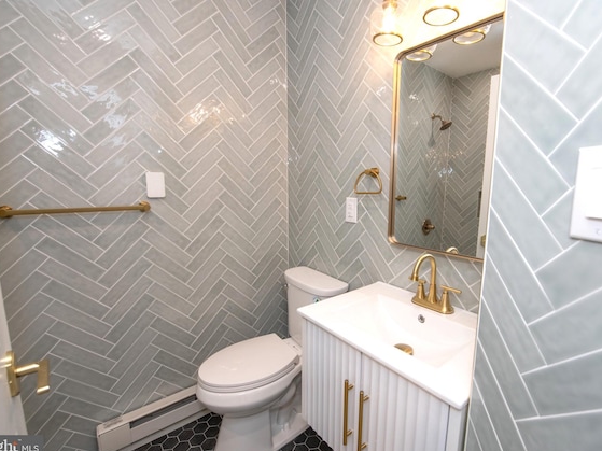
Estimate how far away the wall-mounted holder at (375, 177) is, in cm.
138.3
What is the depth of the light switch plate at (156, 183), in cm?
147.8
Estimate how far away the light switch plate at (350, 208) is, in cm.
153.5
